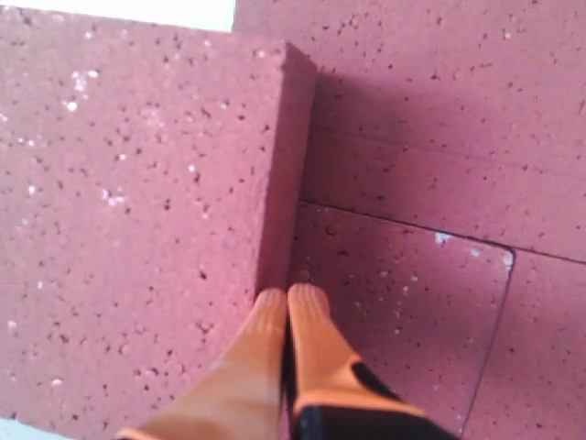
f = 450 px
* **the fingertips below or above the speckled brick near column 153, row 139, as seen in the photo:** below
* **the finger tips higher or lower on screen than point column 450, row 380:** higher
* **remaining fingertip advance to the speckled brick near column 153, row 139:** 1.7 centimeters
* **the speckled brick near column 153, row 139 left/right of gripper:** left
